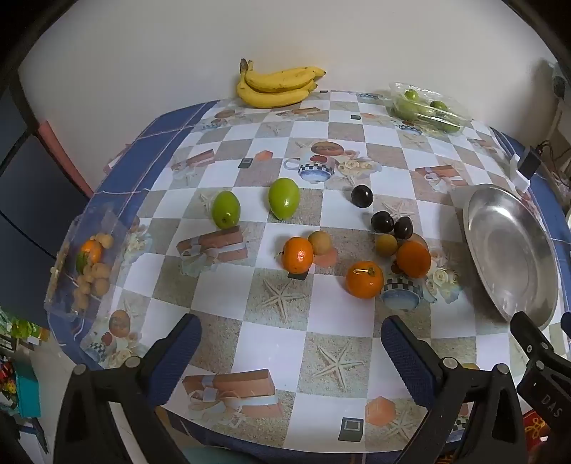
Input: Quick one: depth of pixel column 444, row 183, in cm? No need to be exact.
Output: 27
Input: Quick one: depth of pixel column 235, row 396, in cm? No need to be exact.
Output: 18
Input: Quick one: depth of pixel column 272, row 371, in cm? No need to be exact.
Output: 19
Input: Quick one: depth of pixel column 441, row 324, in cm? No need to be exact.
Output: 19
